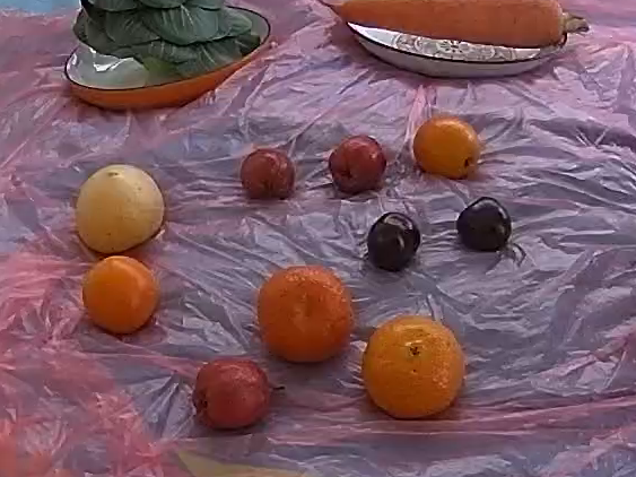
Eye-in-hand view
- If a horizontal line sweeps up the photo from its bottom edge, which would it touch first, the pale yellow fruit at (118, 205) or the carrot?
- the pale yellow fruit
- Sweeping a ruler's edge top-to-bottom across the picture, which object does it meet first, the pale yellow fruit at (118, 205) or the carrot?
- the carrot
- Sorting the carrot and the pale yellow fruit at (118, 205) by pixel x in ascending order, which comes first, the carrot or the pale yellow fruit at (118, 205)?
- the pale yellow fruit
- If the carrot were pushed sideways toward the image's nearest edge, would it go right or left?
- right
